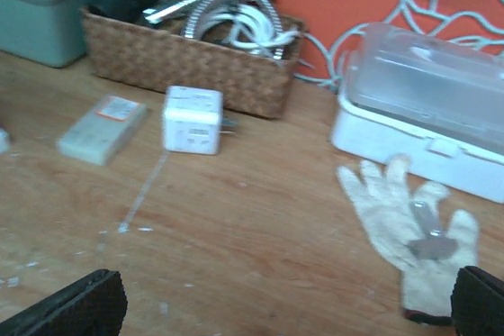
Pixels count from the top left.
the glove at x=381, y=199 camera depth	0.406m
lateral move to align with the glove at x=381, y=199	Right: 0.106m
